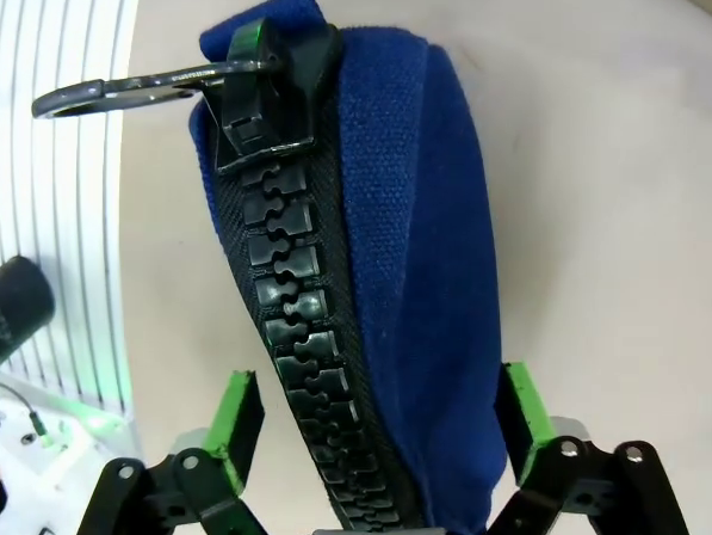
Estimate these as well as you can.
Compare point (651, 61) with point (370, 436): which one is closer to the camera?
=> point (370, 436)
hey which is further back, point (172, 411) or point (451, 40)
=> point (172, 411)
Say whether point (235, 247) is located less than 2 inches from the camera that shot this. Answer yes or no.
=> no
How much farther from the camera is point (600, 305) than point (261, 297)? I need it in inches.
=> 3.7 inches
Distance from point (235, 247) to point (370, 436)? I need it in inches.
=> 2.0 inches
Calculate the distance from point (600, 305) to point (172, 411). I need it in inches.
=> 8.9 inches
